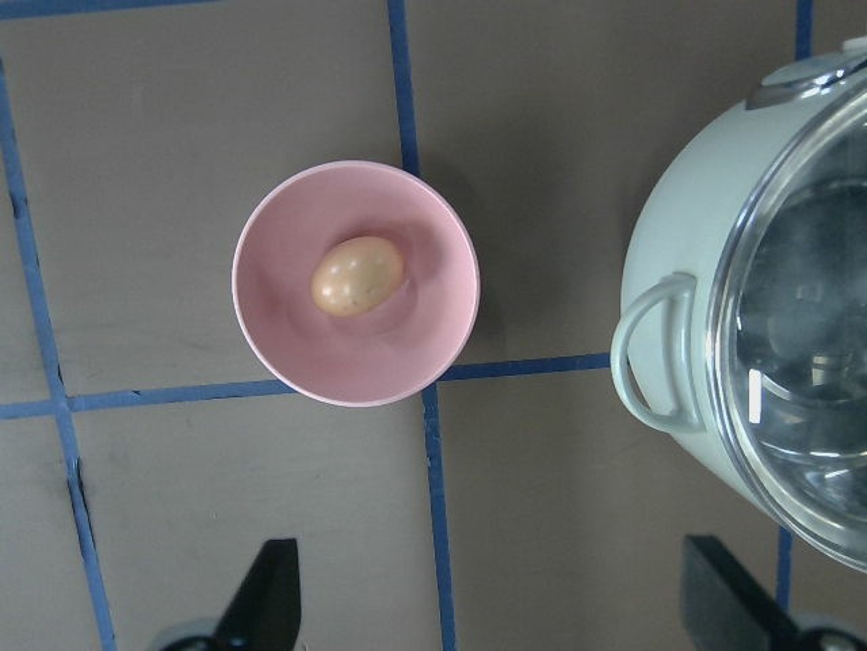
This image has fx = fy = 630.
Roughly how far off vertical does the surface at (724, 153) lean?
approximately 5°

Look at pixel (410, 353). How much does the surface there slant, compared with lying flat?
approximately 62°

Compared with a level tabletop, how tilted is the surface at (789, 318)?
approximately 9°

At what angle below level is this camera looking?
approximately 79°

